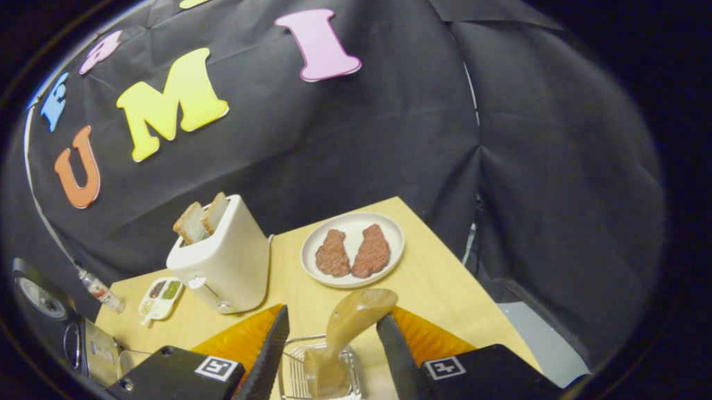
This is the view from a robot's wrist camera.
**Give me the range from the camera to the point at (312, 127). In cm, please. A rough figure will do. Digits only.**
58

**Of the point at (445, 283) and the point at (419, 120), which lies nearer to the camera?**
point at (445, 283)

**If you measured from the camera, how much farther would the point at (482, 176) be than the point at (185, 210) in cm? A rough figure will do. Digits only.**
22

